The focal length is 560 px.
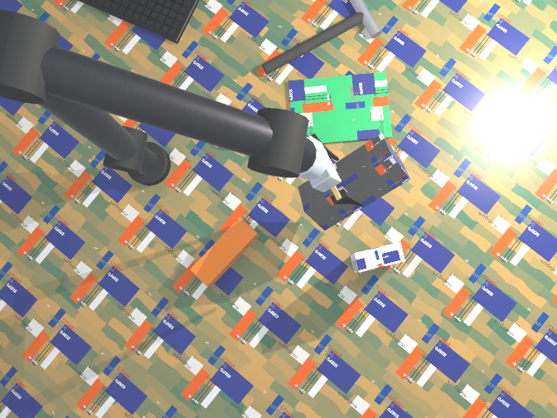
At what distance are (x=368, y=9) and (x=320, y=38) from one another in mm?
129

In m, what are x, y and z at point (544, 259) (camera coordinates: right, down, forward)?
(0.572, 0.108, 1.192)

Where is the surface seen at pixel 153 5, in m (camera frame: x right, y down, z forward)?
(-0.289, -0.472, 1.313)

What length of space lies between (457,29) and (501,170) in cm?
33.8

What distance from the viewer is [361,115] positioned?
125.1 cm

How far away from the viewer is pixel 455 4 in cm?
127.2

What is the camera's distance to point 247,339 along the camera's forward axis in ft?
4.02

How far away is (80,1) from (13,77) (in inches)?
33.30

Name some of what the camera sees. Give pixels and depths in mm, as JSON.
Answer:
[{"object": "block", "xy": [225, 252], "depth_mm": 1193}, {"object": "book", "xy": [343, 106], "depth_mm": 1257}, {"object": "hammer", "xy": [327, 36], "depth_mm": 1263}, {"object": "box", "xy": [359, 180], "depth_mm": 992}]

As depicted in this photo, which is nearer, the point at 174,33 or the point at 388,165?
the point at 388,165

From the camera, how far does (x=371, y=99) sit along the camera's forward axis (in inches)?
49.34

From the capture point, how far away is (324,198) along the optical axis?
1013 mm

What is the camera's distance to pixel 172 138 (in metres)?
1.29

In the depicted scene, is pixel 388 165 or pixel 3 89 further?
pixel 388 165

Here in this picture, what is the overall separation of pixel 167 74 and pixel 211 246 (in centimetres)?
42.3

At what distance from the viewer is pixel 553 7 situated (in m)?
1.25

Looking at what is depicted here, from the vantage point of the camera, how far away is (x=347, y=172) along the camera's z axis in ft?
3.32
